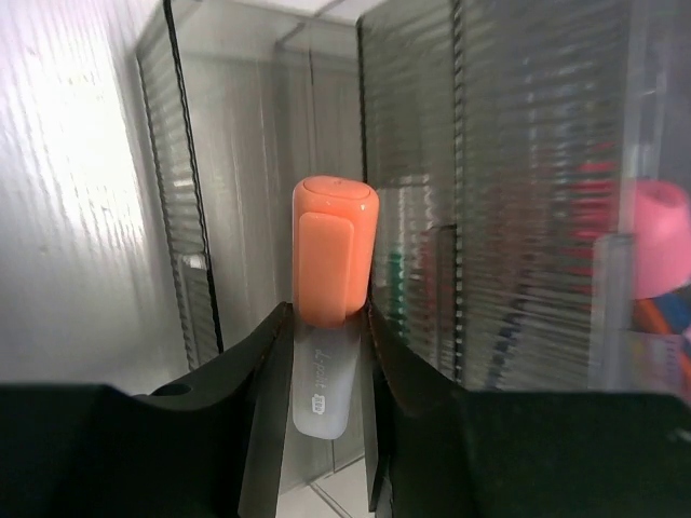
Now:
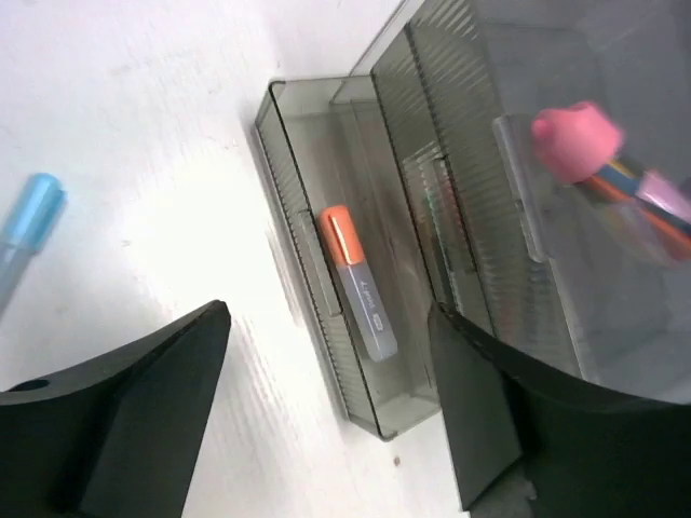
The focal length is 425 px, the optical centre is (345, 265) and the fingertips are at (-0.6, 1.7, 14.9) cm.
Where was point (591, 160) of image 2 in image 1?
[658, 280]
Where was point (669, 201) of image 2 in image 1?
out of view
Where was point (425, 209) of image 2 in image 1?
[390, 275]
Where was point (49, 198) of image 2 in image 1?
out of view
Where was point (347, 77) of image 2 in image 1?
[310, 18]
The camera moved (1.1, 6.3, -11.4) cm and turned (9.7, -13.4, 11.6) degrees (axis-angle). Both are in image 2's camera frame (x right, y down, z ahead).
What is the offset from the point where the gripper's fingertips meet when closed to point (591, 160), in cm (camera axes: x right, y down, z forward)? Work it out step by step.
In image 1: (658, 280)
Lens distortion: small
Without the rotation = (658, 280) rotated by (-9.7, 13.4, -11.6) degrees = (854, 274)
Disparity in x = 854 - 591 = 263 px
Pixels from centre = 854 - 345 = 509 px
Depth = (focal length * move right - pixels from centre * move ahead) / disparity = (425 * 1.1 - 509 * (-11.4)) / 263 = (467.5 - (-5802.6)) / 263 = 6270.1 / 263 = 23.8 cm
Right of the camera ≈ 13.9 cm
Down from the camera ≈ -6.0 cm
Offset = (right, down, depth) - fingertips = (13.9, -6.0, 23.8) - (-0.6, 1.7, 14.9) = (14.5, -7.7, 8.9) cm
Between the fingers? no
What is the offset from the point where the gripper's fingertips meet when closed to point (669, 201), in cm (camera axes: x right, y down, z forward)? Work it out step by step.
In image 1: out of view, so can't triangulate
Estimated depth ≈ 25.3 cm
Right of the camera ≈ 19.6 cm
Down from the camera ≈ -3.9 cm
Offset = (right, down, depth) - fingertips = (19.6, -3.9, 25.3) - (-0.6, 1.7, 14.9) = (20.2, -5.6, 10.4) cm
Between the fingers? no
